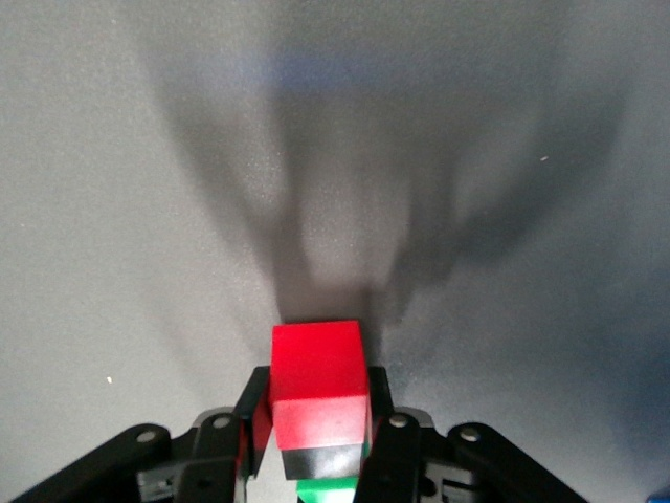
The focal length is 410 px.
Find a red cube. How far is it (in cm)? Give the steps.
Position in the image: (316, 366)
Edge pixels: (313, 323), (323, 446)
Span in the image = √((323 − 313)² + (446 − 323)²) = 123 px
Actual span ≈ 4.7 cm
Distance = focal length × actual span ÷ span in the image = 410 × 4.7 ÷ 123 = 15.7 cm
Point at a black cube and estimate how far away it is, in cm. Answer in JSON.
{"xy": [325, 460], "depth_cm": 18.1}
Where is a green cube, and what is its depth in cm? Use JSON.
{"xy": [331, 487], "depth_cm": 18.8}
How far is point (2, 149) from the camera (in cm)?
13.2
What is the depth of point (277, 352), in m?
0.153
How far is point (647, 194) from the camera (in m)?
0.139
